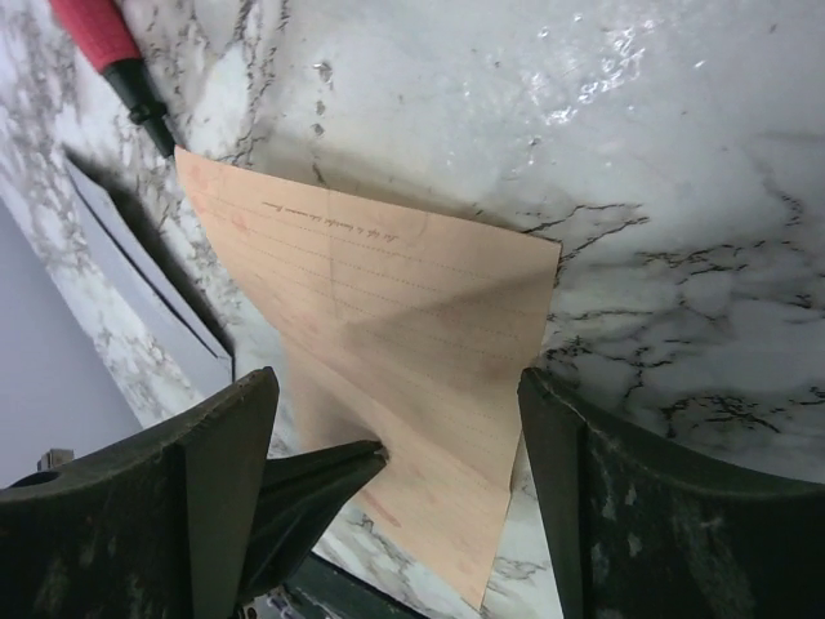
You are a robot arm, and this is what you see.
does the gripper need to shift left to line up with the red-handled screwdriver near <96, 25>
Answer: yes
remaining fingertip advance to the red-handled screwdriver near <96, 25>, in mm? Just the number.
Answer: 148
